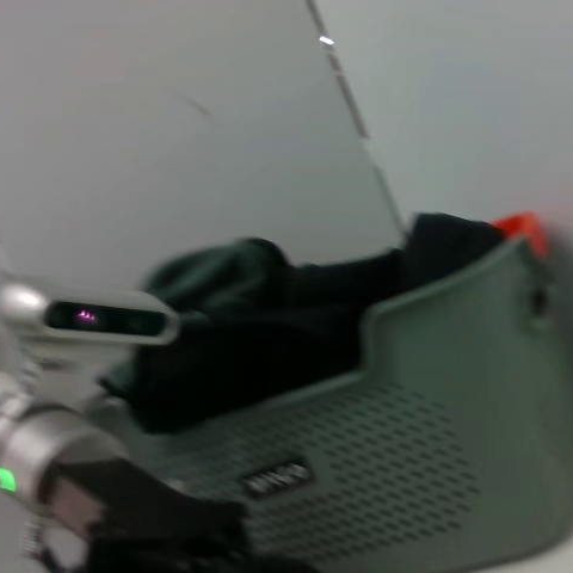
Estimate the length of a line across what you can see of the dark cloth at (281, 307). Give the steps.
True size ≈ 30.0 cm
Opposite edges: (133, 359), (501, 231)
Size in the image = √((501 - 133)² + (359 - 231)²) = 390 px
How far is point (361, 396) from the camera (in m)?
0.467
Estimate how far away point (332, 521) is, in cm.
50.1
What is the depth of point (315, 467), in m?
0.493
